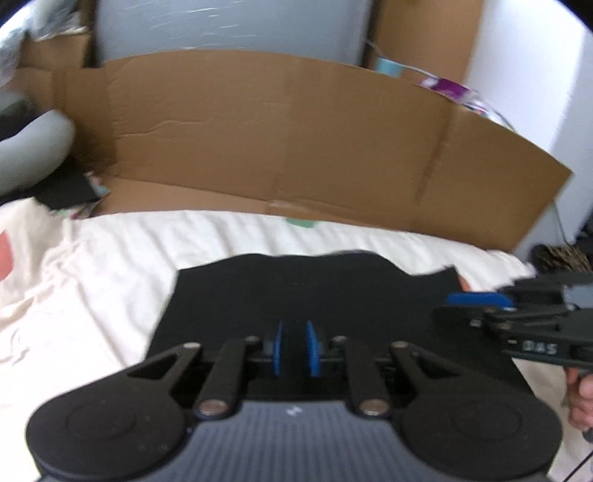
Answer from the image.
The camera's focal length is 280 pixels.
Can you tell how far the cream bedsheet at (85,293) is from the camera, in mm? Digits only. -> 208
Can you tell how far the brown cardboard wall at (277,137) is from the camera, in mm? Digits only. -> 341
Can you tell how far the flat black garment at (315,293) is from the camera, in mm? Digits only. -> 213
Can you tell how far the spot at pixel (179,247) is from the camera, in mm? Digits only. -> 274
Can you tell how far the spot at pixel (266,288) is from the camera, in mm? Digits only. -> 213
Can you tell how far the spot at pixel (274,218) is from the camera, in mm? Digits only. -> 339
